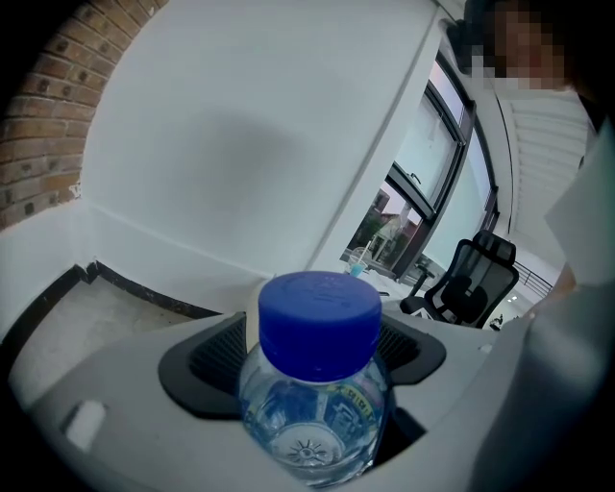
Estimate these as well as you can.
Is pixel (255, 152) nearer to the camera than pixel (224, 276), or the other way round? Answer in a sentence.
That would be pixel (255, 152).

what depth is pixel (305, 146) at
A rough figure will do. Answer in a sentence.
The camera is 0.38 m from pixel (305, 146).

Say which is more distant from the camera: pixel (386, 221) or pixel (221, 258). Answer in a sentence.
The more distant is pixel (386, 221).

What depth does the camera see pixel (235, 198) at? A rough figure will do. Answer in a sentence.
Its depth is about 0.39 m.

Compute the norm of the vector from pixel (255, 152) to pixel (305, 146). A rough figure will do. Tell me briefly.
Around 0.14 m.

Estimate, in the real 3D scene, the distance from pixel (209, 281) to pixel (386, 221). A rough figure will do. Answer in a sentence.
My estimate is 1.11 m.

